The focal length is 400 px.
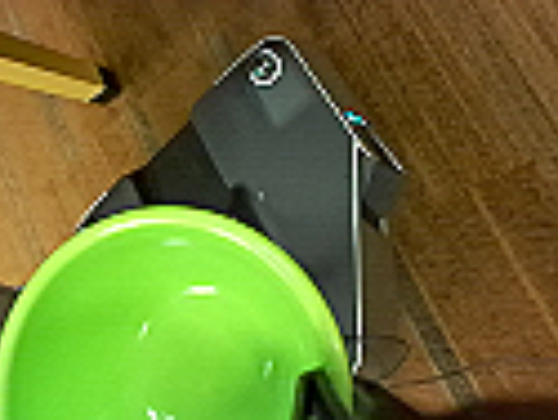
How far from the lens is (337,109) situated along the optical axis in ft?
1.996

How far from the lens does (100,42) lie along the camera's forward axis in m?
1.160

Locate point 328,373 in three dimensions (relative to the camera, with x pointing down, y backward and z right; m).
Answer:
(0.050, -0.123, 0.015)

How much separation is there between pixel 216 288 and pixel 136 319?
1.49 inches

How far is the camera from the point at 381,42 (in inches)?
33.36

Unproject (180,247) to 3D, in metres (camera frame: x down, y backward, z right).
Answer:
(0.015, -0.158, -0.039)

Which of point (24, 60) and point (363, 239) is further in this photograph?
point (24, 60)

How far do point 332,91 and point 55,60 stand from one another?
707 mm

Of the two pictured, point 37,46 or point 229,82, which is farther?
point 37,46

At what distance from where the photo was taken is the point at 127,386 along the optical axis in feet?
0.545

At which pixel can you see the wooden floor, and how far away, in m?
(524, 158), 0.766 m

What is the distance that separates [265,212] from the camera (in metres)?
0.657

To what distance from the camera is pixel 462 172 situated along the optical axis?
0.808 meters

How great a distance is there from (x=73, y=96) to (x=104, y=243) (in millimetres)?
1061

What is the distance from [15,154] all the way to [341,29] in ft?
3.779

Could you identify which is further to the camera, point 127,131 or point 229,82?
point 127,131

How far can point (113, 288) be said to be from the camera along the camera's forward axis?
0.163 meters

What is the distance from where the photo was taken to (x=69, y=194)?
1262 mm

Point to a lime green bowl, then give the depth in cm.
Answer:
(167, 323), 17.5 cm
